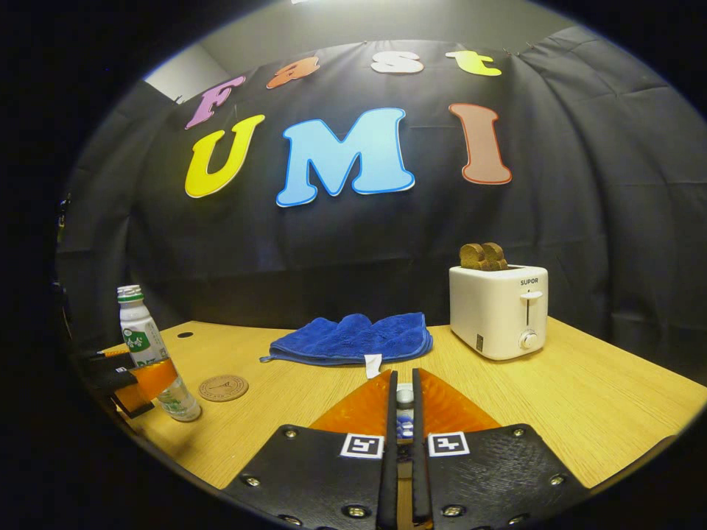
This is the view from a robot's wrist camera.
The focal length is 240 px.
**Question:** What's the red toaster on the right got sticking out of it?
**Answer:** The toaster is white, not red, and it has slices of bread sticking out.

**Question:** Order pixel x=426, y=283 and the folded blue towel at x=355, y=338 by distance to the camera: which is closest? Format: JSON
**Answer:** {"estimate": "folded blue towel at x=355, y=338"}

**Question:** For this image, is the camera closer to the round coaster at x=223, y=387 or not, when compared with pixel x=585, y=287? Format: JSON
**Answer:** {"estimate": true}

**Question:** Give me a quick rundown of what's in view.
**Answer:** A light wood table holds a bottle, a round brown disc, a blue towel and a white toaster with bread in it. Behind it hangs black fabric with colorful letters reading "Fast UMI". Black and orange gripper fingers are at the bottom, and another orange-tipped gripper is by the bottle on the left.

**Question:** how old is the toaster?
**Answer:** Can't tell the toaster's age from a photo.

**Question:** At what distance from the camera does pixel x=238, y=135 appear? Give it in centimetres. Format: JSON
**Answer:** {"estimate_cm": 58.9}

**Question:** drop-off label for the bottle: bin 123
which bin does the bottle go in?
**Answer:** It goes in bin 123.

